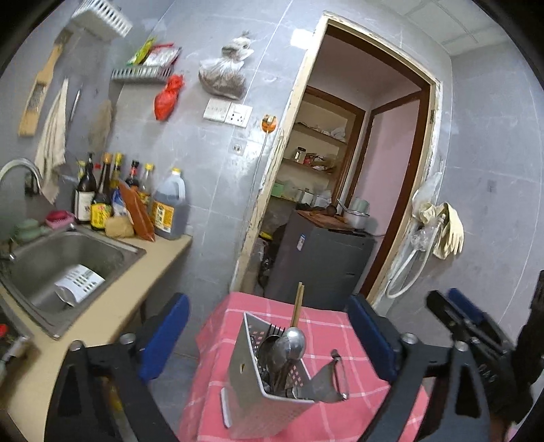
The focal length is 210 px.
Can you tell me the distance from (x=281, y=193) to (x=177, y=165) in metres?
1.30

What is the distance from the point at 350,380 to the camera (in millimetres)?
340

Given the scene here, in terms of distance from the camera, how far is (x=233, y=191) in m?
0.76

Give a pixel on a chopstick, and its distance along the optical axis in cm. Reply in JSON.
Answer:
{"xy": [297, 304], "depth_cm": 25.6}

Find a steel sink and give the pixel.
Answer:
[64, 258]

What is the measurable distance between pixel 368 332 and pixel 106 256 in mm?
703

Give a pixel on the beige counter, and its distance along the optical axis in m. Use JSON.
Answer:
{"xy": [112, 306], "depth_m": 0.318}

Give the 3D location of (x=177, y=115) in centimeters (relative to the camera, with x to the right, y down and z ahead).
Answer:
(-34.9, -46.5, 65.1)

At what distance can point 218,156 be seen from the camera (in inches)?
28.21

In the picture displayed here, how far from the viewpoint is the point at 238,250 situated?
2.736 ft

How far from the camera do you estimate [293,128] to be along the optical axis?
6.383 feet

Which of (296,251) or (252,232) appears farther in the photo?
(296,251)

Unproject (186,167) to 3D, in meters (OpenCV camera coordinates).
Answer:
(-0.310, -0.263, 0.717)

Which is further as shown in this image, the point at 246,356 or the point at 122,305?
the point at 122,305

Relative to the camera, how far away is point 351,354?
41.7 centimetres

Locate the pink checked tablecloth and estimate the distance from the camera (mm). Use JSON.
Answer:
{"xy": [326, 326], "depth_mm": 487}

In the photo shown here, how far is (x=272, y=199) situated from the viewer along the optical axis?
81.57 inches

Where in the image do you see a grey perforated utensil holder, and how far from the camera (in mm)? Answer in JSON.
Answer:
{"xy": [258, 385], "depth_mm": 141}

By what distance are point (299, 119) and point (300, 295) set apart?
82.77 inches

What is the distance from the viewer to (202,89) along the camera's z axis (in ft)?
2.06

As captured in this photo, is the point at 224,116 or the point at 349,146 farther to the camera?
the point at 349,146

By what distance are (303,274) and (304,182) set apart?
3.805 feet

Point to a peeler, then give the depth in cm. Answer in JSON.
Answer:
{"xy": [335, 380], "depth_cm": 16.2}
